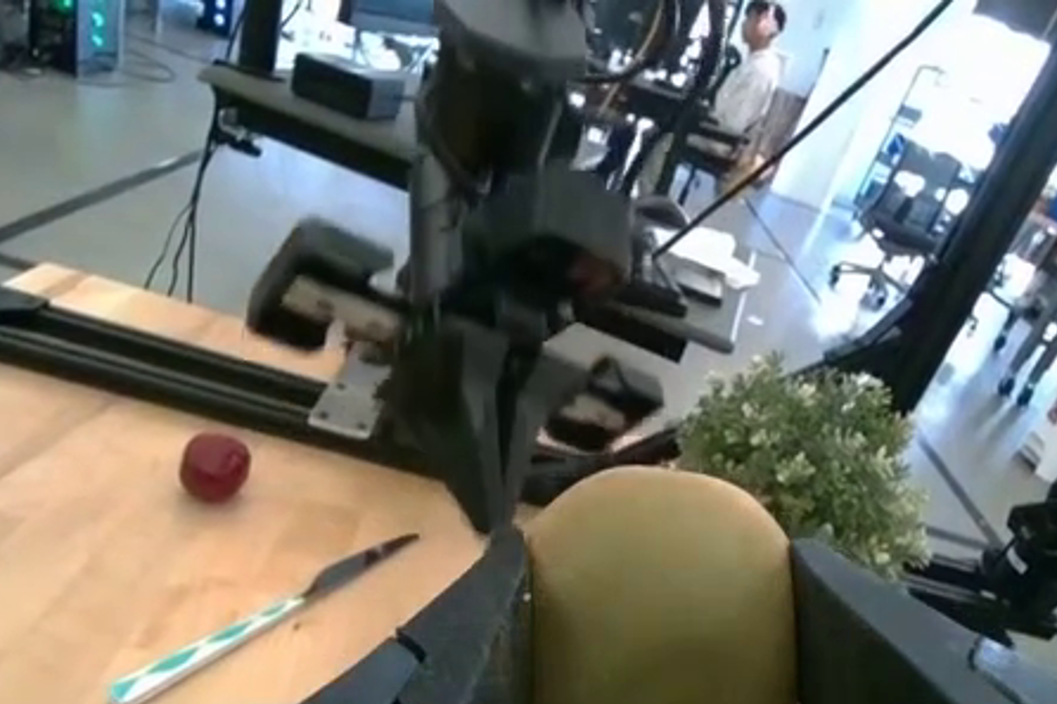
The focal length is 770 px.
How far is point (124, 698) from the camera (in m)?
0.381
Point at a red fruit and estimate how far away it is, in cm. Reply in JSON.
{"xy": [214, 461], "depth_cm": 51.3}
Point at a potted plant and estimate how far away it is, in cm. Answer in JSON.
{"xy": [799, 437], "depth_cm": 48.3}
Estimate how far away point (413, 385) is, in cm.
29.6
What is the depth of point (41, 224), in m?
2.546
